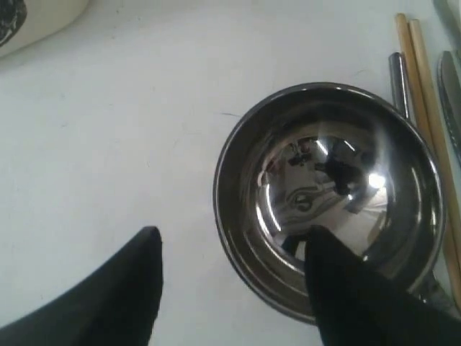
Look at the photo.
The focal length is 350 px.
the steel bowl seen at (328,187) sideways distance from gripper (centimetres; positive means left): -5.2
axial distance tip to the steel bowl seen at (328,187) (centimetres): 7.6
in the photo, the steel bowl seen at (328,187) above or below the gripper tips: above
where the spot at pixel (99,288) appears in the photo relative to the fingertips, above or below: below
